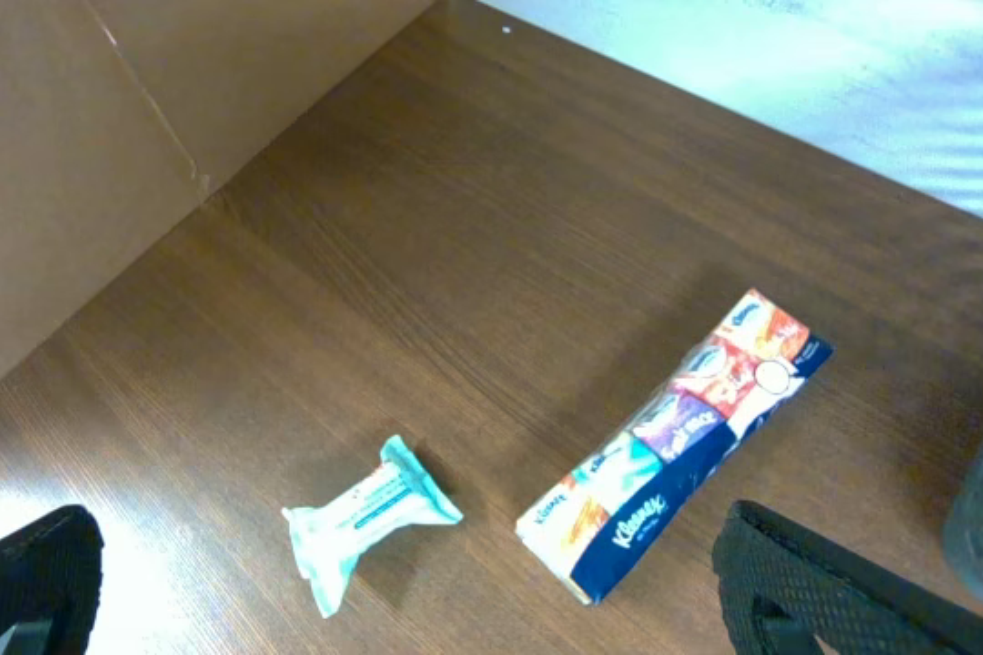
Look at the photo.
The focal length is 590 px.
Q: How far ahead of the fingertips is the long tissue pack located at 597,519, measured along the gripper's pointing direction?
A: 234 millimeters.
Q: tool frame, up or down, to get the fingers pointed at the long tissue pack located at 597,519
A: Down.
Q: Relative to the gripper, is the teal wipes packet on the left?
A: Yes.
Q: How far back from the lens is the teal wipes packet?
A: 437 millimeters.
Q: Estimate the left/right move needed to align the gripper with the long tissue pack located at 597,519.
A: Right by 114 millimeters.
